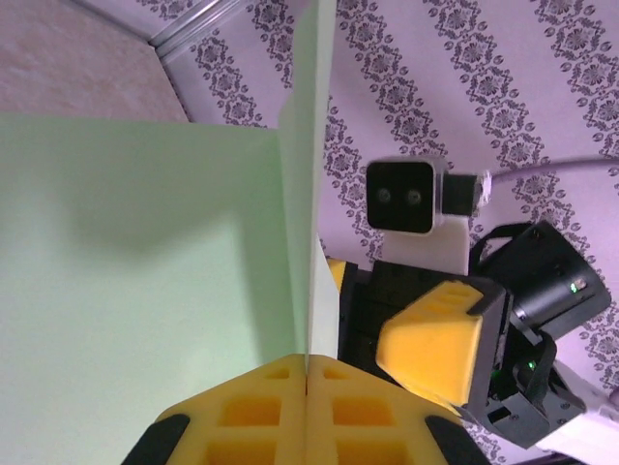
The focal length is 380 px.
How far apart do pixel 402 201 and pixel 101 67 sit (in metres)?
0.487

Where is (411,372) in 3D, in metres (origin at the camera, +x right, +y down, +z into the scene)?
(0.038, 0.048, 0.134)

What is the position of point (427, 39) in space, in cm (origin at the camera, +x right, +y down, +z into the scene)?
(20.5, -32.2, 62.0)

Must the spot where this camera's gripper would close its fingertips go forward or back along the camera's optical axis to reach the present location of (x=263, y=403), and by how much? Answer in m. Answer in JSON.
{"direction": "back", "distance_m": 0.022}

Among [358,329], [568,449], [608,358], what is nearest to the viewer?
[358,329]

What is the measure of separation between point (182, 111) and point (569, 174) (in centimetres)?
64.2

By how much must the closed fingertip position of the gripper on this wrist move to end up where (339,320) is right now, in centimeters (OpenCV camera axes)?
(2.0, 1.3, 11.9)

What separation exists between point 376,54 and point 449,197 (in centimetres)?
53.1

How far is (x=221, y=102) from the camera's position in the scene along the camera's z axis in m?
0.733

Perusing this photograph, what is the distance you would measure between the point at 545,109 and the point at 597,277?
464mm

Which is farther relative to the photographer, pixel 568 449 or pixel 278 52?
pixel 278 52

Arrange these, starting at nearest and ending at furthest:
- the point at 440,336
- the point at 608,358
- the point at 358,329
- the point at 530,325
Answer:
the point at 440,336, the point at 358,329, the point at 530,325, the point at 608,358

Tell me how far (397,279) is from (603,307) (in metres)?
0.146

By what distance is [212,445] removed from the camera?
2.30 inches

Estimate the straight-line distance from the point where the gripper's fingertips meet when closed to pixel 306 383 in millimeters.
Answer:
18

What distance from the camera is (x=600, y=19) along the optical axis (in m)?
0.547

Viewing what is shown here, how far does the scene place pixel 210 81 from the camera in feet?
2.405

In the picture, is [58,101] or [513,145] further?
[513,145]

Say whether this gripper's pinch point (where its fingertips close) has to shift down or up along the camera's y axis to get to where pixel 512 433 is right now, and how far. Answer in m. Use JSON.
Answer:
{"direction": "down", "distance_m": 0.104}

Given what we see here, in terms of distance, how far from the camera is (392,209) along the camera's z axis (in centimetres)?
21.6

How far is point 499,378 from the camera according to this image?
260 mm

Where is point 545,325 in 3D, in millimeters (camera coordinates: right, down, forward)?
(159, 59, 248)

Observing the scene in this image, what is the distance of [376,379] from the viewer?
0.078m

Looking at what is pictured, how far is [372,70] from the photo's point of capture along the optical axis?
0.652 metres

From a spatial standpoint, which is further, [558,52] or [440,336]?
[558,52]

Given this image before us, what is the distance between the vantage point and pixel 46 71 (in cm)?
41.3

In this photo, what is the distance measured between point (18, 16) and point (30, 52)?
0.046 meters
